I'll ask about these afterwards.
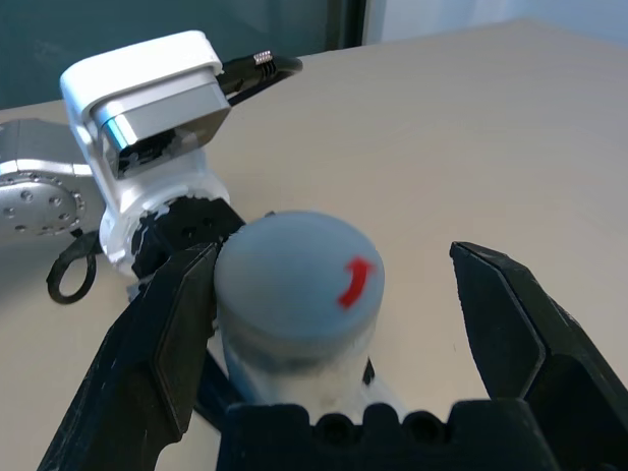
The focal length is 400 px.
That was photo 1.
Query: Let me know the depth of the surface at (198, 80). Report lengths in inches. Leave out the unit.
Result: 5.2
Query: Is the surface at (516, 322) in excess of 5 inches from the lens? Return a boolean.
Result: False
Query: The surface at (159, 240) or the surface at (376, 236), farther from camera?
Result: surface at (376, 236)
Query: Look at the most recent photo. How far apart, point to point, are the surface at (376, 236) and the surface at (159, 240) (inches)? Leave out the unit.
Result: 11.4
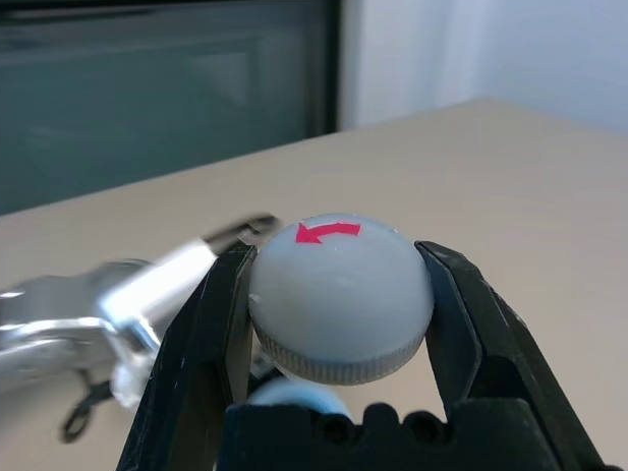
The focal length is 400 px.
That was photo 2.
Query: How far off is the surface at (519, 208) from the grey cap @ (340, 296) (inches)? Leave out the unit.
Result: 25.1
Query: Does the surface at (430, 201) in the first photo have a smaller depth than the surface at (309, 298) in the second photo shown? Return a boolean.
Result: False
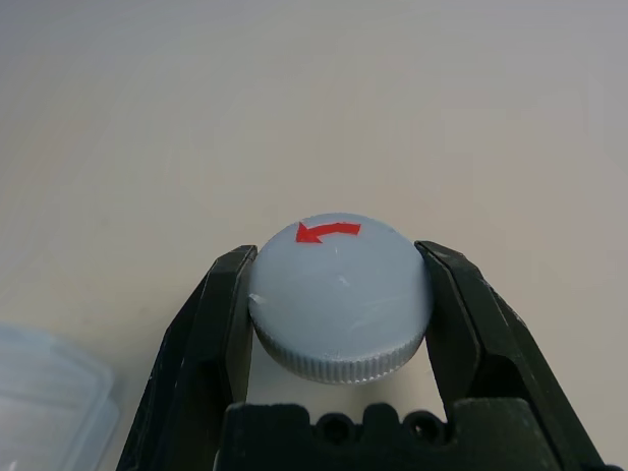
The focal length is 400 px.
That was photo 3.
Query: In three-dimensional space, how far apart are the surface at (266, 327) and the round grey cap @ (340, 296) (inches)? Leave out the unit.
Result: 0.8
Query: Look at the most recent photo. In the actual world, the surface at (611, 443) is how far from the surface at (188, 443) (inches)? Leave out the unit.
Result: 5.4
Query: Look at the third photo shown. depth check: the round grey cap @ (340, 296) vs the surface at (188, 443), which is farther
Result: round grey cap @ (340, 296)
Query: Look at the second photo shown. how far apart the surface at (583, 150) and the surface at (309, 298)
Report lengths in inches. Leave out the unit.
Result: 37.0
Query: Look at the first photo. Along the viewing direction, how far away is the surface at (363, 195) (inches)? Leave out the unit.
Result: 18.4
